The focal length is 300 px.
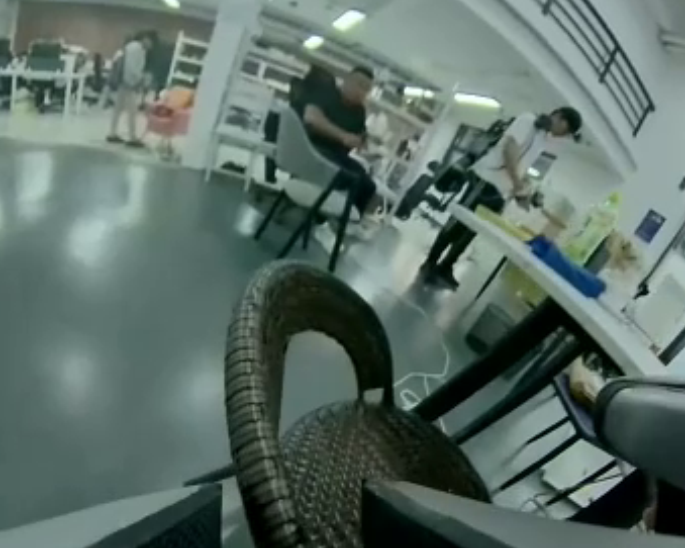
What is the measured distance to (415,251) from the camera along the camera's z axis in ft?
10.674

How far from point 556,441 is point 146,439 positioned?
211.5 cm

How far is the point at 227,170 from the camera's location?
271.3cm

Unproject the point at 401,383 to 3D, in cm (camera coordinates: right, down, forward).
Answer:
(26.6, 46.8, 127.9)

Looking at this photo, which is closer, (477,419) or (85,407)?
(85,407)

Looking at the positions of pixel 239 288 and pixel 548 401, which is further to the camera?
pixel 548 401

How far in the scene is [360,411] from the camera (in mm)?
524

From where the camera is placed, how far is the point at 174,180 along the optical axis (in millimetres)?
2224

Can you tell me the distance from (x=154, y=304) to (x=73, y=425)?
578 millimetres

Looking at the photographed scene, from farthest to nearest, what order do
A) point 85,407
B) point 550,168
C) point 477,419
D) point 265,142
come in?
point 550,168 → point 265,142 → point 477,419 → point 85,407

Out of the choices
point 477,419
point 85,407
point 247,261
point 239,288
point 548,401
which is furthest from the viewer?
point 548,401

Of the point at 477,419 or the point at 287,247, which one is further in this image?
the point at 287,247

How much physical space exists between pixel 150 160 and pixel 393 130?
2.504m

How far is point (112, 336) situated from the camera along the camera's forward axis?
830mm

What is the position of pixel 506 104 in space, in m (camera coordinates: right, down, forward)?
(2.632, -2.747, 4.543)

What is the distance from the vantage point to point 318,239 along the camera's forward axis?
2.300 meters

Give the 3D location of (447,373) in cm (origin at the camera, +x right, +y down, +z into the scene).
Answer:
(55.9, 49.8, 152.3)

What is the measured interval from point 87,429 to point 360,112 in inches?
94.43

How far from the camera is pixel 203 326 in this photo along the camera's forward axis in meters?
1.069

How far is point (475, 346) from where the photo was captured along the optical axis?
6.251ft

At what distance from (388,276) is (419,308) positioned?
0.370 m

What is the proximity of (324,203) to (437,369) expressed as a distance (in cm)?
99.1

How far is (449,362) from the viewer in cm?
162.2
